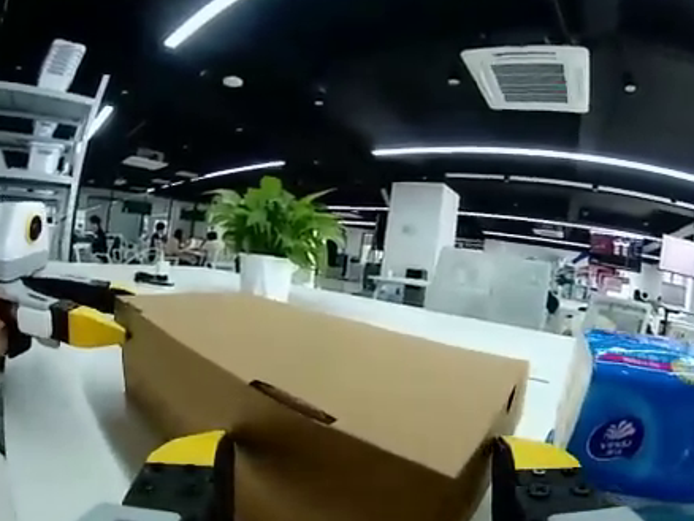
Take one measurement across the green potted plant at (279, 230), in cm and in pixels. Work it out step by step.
Physical size ≈ 26.6 cm
Endpoints: (235, 252), (325, 209)
Size in pixels = √((325 - 235)² + (252 - 209)²) = 100 px
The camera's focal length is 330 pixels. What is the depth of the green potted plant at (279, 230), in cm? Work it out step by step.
Distance = focal length · physical size / size in pixels = 330 · 26.6 / 100 = 87.8 cm
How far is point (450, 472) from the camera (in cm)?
7.5
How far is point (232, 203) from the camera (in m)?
0.84
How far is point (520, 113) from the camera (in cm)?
276.9
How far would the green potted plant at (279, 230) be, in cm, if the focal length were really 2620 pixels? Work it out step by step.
Distance = focal length · physical size / size in pixels = 2620 · 26.6 / 100 = 696.9 cm
